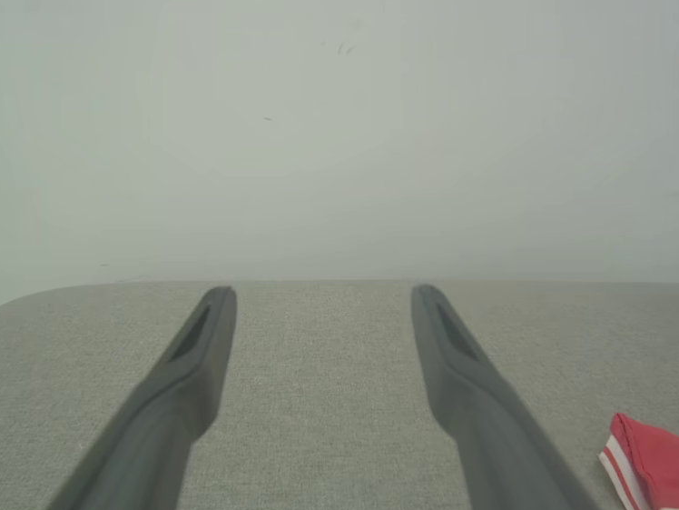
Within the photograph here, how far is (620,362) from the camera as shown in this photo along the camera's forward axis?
1.206ft

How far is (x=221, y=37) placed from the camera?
59.3 cm

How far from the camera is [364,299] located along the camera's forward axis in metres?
0.474

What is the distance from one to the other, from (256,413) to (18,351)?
0.237 metres

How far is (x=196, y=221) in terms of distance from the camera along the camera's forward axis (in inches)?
27.41

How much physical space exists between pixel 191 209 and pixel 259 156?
13.7 centimetres

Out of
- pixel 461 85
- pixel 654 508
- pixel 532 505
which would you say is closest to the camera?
pixel 532 505

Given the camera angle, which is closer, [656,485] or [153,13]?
[656,485]

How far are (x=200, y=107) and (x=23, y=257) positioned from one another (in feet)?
1.290

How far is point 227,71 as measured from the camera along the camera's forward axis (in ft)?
2.000

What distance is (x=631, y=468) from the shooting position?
253mm

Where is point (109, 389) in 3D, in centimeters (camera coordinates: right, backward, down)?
(-17.3, -33.2, 10.1)

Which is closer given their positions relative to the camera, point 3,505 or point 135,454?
point 135,454

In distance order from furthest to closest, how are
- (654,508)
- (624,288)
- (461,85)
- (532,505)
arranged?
(461,85), (624,288), (654,508), (532,505)

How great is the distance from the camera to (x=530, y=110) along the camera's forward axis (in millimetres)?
642

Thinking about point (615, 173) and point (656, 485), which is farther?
point (615, 173)

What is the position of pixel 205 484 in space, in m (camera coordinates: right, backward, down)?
(-0.078, -0.255, 0.134)

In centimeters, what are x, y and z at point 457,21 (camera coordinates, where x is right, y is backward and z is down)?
(15.7, -59.4, -31.2)

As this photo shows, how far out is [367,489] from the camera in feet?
0.837

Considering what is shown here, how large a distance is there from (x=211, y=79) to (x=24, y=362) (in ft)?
1.388

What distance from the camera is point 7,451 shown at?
0.277m

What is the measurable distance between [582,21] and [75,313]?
0.722 metres

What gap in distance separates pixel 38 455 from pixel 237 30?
20.94 inches
